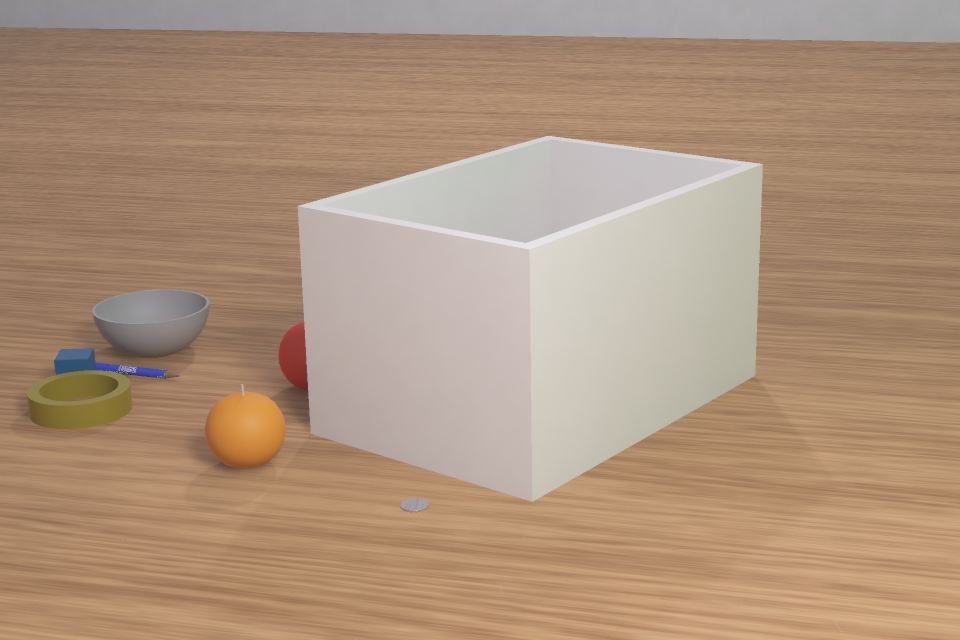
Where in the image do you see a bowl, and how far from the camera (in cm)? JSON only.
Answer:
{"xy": [152, 310], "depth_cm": 176.0}

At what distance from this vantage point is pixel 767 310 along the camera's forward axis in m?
1.81

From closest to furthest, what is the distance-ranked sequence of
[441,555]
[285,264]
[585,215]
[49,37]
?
[441,555] < [585,215] < [285,264] < [49,37]

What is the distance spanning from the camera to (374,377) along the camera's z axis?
140.3 centimetres

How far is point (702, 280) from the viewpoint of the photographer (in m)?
1.48

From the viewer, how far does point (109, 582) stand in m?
1.20

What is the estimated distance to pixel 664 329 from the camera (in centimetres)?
144.2

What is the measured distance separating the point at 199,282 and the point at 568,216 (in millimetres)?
531

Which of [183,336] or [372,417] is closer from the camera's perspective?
[372,417]

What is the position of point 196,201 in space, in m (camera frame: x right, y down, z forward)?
(-0.430, -0.180, 2.380)

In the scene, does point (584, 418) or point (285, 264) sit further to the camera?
point (285, 264)

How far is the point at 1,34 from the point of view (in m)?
4.30

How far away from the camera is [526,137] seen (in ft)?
9.17

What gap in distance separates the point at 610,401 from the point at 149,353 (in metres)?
0.55

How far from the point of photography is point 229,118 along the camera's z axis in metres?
3.03

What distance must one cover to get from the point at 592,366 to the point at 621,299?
0.07 meters

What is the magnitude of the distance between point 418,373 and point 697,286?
0.955 ft

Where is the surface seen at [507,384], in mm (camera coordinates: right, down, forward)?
(23, 54, 1305)
